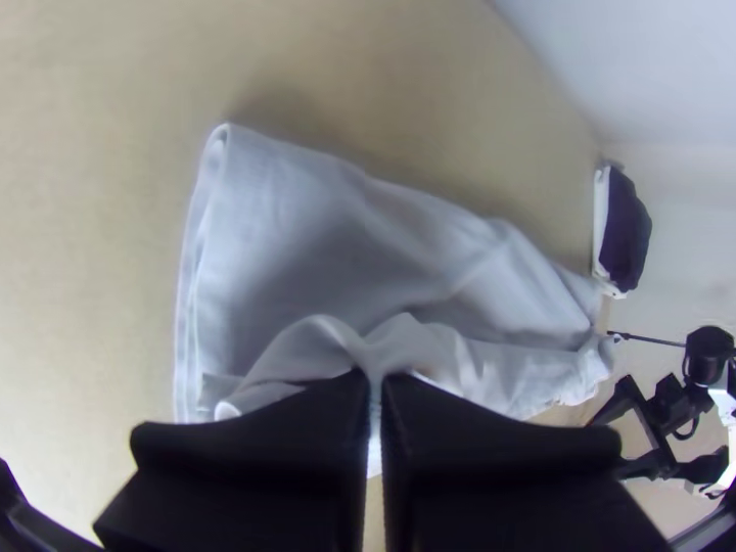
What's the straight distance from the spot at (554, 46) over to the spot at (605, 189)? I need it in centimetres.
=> About 31.2 cm apart.
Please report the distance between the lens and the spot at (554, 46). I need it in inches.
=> 20.8 in from the camera.
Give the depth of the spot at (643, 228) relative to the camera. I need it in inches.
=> It's 22.9 in away.
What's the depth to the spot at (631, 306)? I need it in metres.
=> 1.355 m, roughly.
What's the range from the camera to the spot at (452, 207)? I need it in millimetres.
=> It's about 209 mm away.
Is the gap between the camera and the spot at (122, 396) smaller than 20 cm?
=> Yep.
